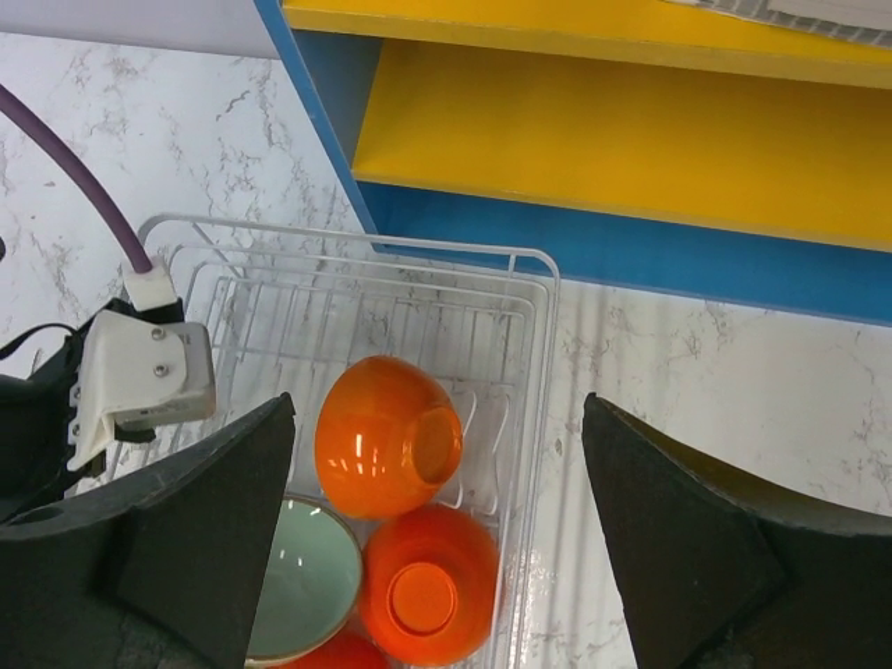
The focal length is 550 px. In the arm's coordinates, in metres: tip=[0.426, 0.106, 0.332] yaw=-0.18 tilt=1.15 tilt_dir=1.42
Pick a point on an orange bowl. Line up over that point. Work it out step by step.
Orange bowl: at (388, 428)
Spot straight below the gripper: (469, 469)
Offset right in the picture ≈ -0.047 m
Offset up in the picture ≈ 0.019 m
Picture right, in the arm's axes = (cos(yaw), sin(yaw)) = (cos(-0.18), sin(-0.18)) = (0.984, -0.179)
Picture up, in the arm's axes = (-sin(yaw), cos(yaw)) = (0.179, 0.984)
Move = offset right × picture right + offset up × picture up = -0.047 × (0.984, -0.179) + 0.019 × (0.179, 0.984) = (-0.043, 0.027) m
Target = tip + move = (0.426, 0.106) + (-0.043, 0.027) = (0.383, 0.133) m
Length of the move = √((-0.043)² + 0.027²) = 0.051 m
Lined up to begin with (within 0.02 m)? 0.051 ≥ 0.02, so no
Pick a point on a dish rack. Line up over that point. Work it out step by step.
Dish rack: at (296, 303)
Spot straight below the gripper: (469, 469)
Offset right in the picture ≈ -0.155 m
Offset up in the picture ≈ 0.149 m
Picture right, in the arm's axes = (cos(yaw), sin(yaw)) = (cos(-0.18), sin(-0.18)) = (0.984, -0.179)
Picture up, in the arm's axes = (-sin(yaw), cos(yaw)) = (0.179, 0.984)
Move = offset right × picture right + offset up × picture up = -0.155 × (0.984, -0.179) + 0.149 × (0.179, 0.984) = (-0.126, 0.174) m
Target = tip + move = (0.426, 0.106) + (-0.126, 0.174) = (0.300, 0.280) m
Length of the move = √((-0.126)² + 0.174²) = 0.215 m
Lined up to begin with (within 0.02 m)? 0.215 ≥ 0.02, so no
